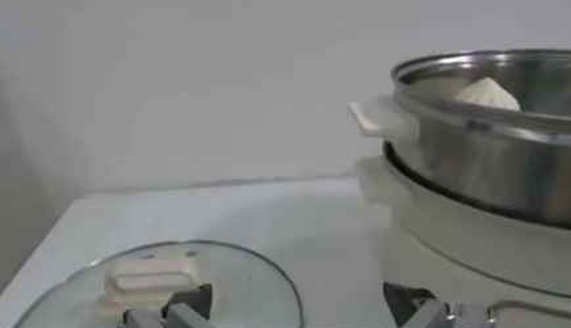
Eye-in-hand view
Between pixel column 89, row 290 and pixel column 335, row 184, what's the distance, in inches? Approximately 15.5 inches
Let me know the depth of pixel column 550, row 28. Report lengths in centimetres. Approximately 66.6 centimetres
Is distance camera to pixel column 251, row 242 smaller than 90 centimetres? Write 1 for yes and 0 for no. 1
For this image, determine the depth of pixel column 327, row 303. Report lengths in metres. Approximately 0.436 metres
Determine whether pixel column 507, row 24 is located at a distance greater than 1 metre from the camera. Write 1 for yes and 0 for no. 0
